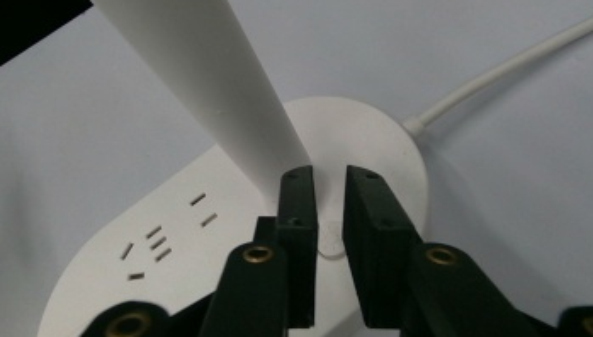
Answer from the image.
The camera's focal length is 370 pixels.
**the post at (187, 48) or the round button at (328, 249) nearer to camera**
The post

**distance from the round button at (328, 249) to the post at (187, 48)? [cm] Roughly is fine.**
Approximately 9cm

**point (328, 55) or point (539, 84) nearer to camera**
Point (539, 84)

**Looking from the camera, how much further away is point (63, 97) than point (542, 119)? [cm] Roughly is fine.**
Approximately 12cm

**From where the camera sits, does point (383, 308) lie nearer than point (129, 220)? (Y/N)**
Y

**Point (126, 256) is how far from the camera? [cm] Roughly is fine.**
Approximately 16cm

